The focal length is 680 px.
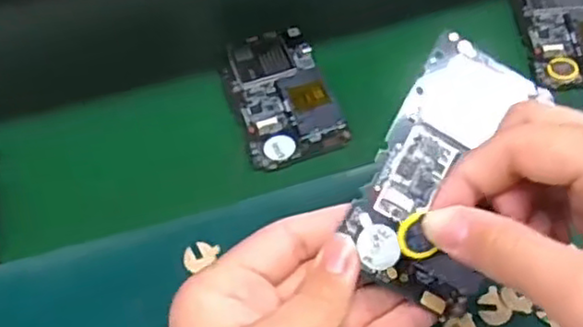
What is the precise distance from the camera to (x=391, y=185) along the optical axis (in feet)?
0.983

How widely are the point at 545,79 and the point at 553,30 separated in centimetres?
5.0

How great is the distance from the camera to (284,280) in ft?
0.933

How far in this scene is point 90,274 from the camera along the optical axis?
0.395 meters

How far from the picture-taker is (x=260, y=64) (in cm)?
49.1

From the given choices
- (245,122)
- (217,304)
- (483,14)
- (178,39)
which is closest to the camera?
(217,304)

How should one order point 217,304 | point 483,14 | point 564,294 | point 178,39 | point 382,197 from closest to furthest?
1. point 564,294
2. point 217,304
3. point 382,197
4. point 483,14
5. point 178,39

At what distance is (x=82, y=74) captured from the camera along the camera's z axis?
0.713 meters

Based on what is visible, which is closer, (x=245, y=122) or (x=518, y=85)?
(x=518, y=85)

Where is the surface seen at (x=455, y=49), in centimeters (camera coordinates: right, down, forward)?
(7.9, -5.5, 32.4)

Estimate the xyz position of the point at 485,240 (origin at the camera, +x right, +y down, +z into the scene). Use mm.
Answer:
(71, 28, 244)

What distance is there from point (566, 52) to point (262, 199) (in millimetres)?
235

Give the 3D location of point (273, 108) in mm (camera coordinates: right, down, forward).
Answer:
(-12, -37, 464)

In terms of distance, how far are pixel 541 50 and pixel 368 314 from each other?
0.268 meters

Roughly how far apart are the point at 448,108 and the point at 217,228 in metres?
0.159

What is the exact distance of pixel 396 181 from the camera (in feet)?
0.988

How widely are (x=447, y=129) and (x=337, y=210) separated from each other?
0.066m

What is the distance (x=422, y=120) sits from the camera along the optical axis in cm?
31.1

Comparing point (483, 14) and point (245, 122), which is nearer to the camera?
point (245, 122)

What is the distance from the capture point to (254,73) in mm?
486

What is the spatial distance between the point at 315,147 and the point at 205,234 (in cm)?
9.3

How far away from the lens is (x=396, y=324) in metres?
0.289

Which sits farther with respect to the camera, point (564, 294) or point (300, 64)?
point (300, 64)
